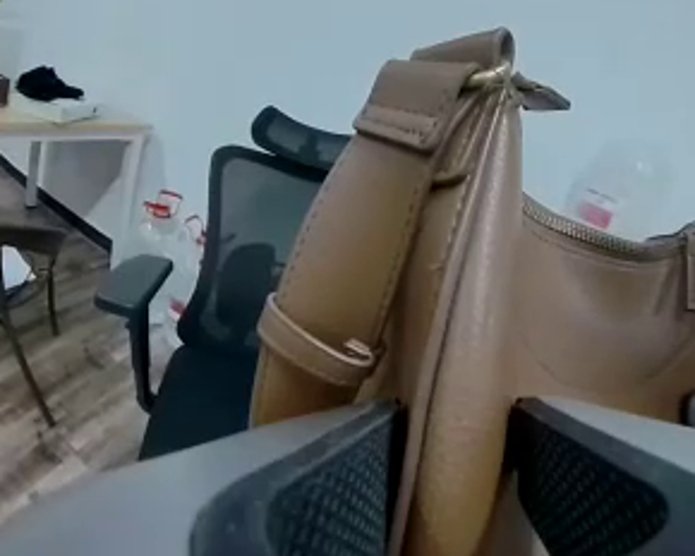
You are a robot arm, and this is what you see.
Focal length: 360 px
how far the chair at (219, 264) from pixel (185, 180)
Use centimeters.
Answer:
76.0 cm
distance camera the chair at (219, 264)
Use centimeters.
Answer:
100.2 cm
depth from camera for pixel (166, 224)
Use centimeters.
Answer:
144.6 cm
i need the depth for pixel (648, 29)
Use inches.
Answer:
30.9 in
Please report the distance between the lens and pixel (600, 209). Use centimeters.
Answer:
87.3 cm
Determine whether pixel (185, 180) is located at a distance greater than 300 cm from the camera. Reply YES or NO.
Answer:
NO
